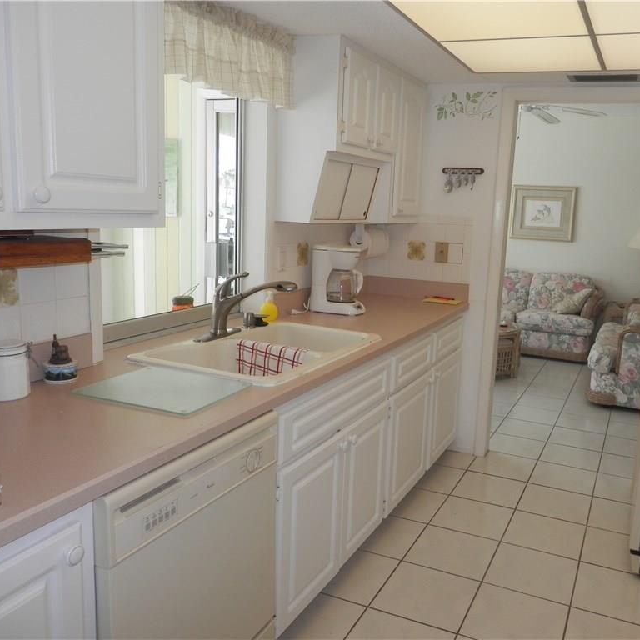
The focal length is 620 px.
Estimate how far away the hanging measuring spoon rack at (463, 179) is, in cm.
345.3
